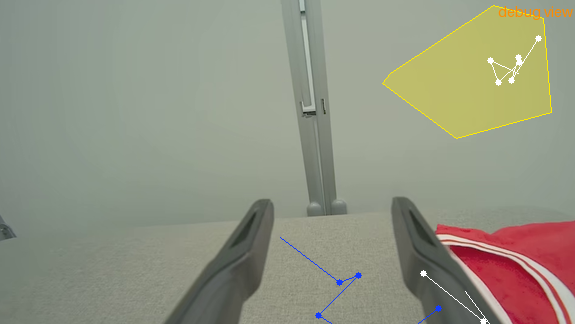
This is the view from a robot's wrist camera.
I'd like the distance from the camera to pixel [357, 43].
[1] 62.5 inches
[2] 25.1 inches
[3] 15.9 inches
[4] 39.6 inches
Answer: 2
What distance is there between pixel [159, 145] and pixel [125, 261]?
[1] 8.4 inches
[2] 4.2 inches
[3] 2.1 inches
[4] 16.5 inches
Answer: 4
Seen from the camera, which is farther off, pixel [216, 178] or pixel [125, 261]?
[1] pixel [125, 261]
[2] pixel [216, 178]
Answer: 2
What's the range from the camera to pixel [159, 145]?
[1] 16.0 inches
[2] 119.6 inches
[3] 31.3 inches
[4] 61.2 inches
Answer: 3
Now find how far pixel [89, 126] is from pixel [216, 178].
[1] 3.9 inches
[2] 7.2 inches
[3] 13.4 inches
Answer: 3
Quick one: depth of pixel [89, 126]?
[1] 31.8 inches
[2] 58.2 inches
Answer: 1
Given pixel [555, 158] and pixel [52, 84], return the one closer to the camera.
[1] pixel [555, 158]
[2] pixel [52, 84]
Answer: 1
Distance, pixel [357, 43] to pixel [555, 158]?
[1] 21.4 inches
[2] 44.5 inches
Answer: 1
